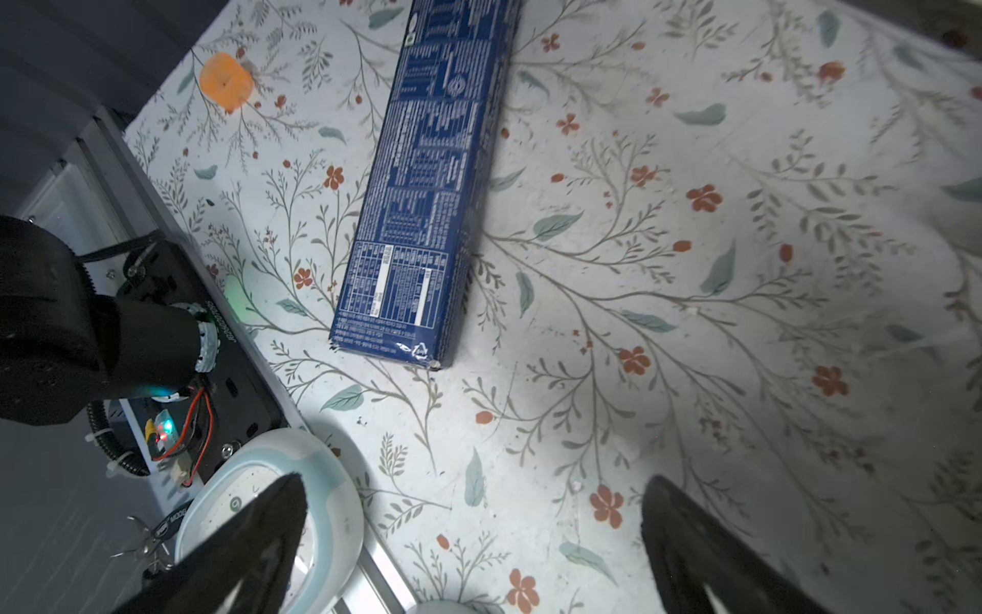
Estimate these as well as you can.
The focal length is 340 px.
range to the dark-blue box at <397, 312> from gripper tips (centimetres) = 12.1
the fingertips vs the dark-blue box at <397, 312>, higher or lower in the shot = lower
